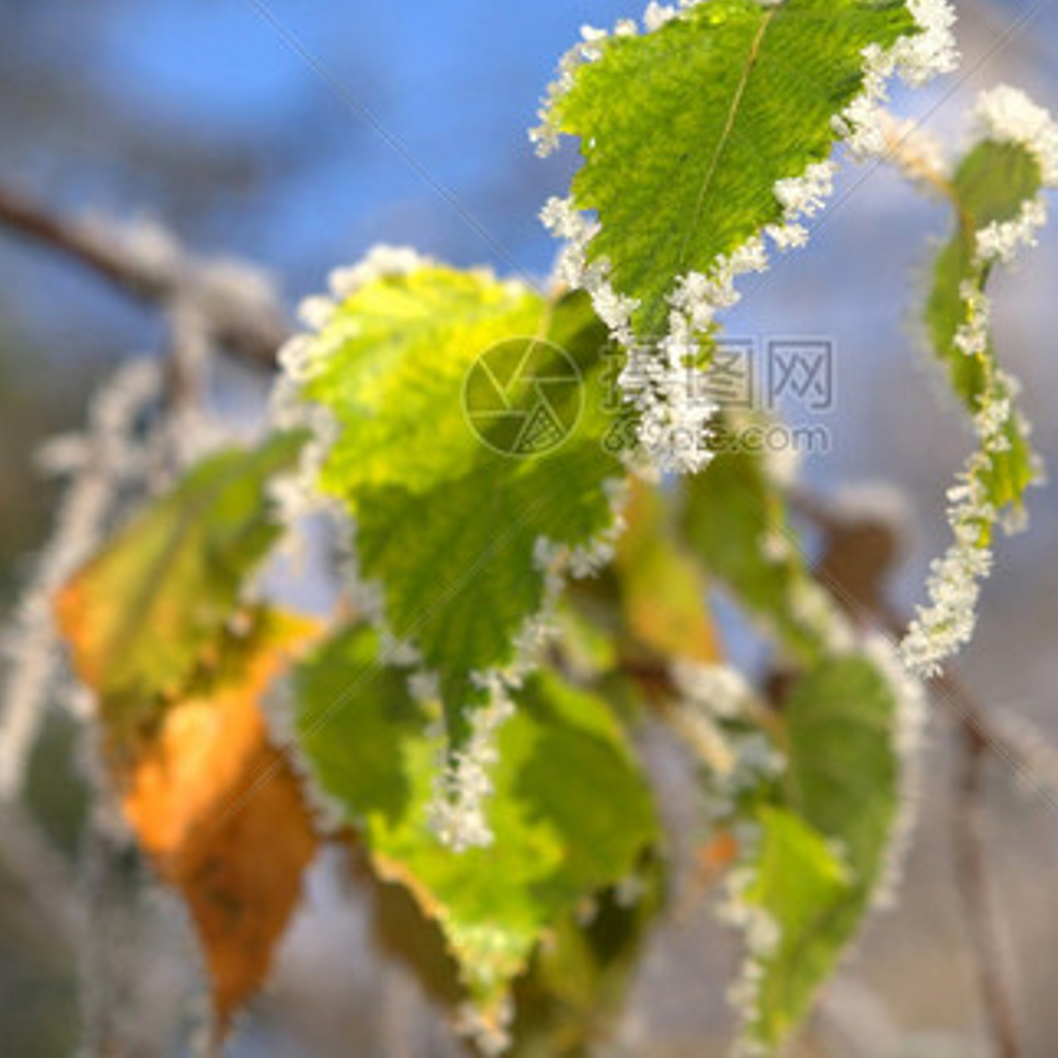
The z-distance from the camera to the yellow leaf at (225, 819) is 8.6 in.
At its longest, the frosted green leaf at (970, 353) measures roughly 1.7 in.
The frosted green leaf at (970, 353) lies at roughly 6.7 in from the camera.
